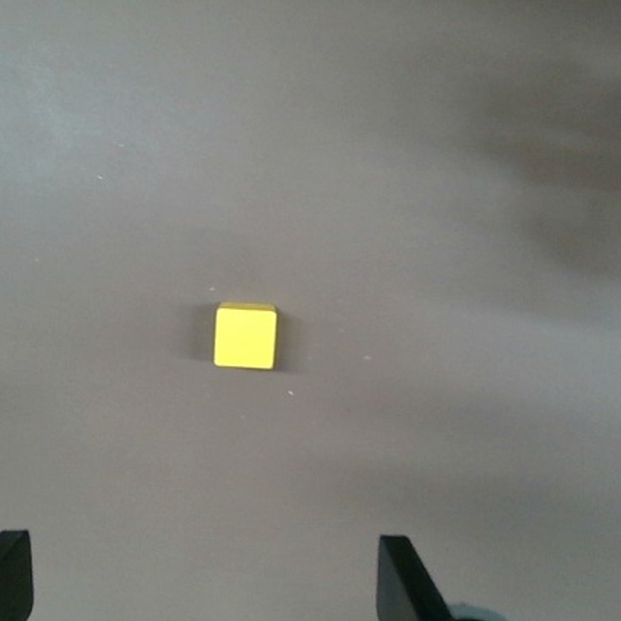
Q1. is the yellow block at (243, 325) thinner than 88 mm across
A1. yes

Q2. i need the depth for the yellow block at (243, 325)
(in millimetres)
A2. 502 mm.

